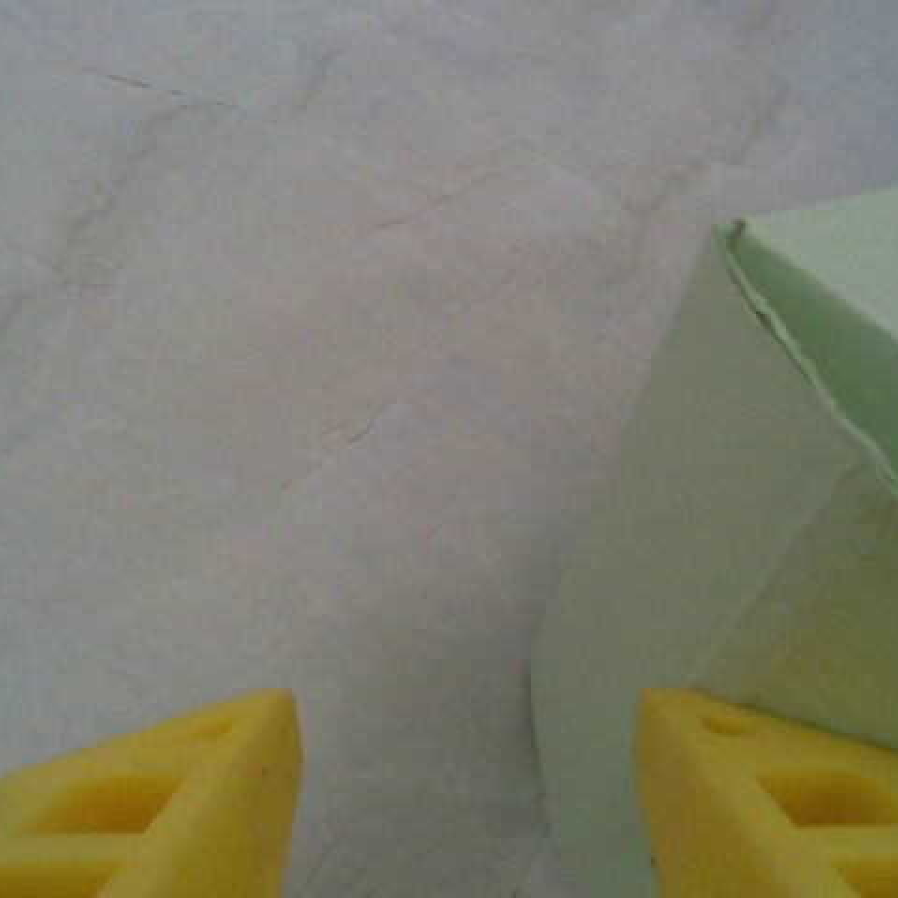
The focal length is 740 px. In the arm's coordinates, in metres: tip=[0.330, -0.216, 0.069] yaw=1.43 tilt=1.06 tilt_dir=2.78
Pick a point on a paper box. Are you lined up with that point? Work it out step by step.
Paper box: at (781, 560)
Spot straight below the gripper: (365, 784)
Error right in the image ≈ 0.019 m
Error up in the image ≈ 0.010 m
Image right, in the arm's axes = (cos(yaw), sin(yaw)) = (cos(1.43), sin(1.43)) = (0.140, 0.990)
Image up, in the arm's axes = (-sin(yaw), cos(yaw)) = (-0.990, 0.140)
Move = error right × image right + error up × image up = 0.019 × (0.140, 0.990) + 0.010 × (-0.990, 0.140) = (-0.007, 0.020) m
New position = tip + move = (0.330, -0.216) + (-0.007, 0.020) = (0.323, -0.196) m
Distance to move = √((-0.007)² + 0.020²) = 0.021 m
Lined up (within 0.02 m)? 0.021 ≥ 0.02, so no
